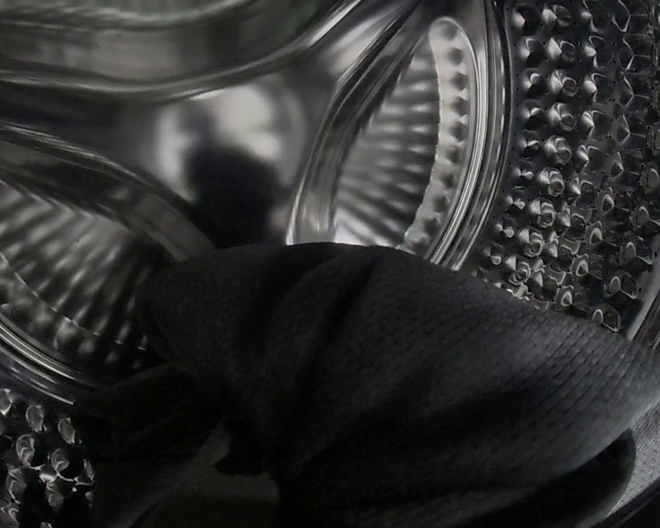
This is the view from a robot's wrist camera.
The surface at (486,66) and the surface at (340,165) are 18.3 centimetres apart.
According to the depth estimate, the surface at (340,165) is 17.7 centimetres from the camera.
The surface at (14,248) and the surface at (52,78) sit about 11.6 centimetres from each other.
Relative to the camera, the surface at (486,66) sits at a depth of 22.0 centimetres.
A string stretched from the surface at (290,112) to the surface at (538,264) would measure 23.3 centimetres.
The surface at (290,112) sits 14.5 centimetres from the camera.
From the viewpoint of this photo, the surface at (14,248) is 13.4 centimetres away.
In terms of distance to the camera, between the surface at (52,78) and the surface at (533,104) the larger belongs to the surface at (533,104).
